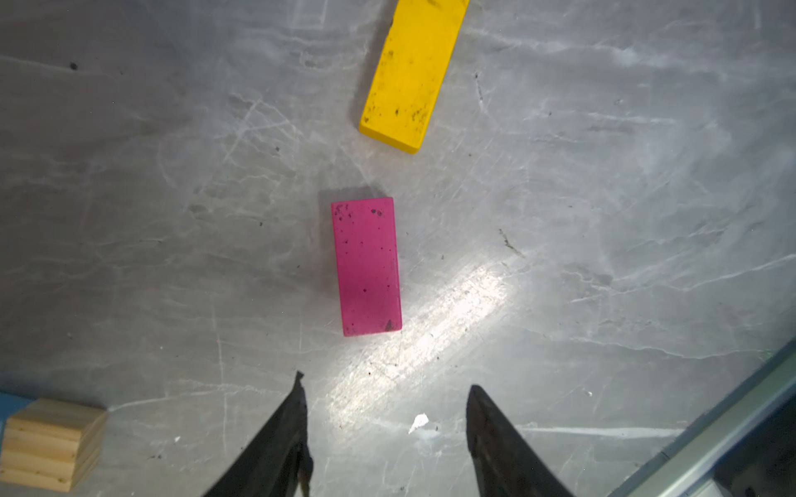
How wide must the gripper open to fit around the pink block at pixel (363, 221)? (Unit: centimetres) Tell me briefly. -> For the pink block at pixel (363, 221), the width is 2.8 centimetres.
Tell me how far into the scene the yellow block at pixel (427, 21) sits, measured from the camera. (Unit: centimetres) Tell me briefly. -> In camera coordinates, the yellow block at pixel (427, 21) has a depth of 12.3 centimetres.
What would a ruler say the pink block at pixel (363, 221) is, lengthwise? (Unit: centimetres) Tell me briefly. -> Measured along its longest side, the pink block at pixel (363, 221) is about 6.0 centimetres.
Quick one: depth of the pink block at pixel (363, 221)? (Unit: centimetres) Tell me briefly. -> The z-distance from the camera to the pink block at pixel (363, 221) is 12.9 centimetres.
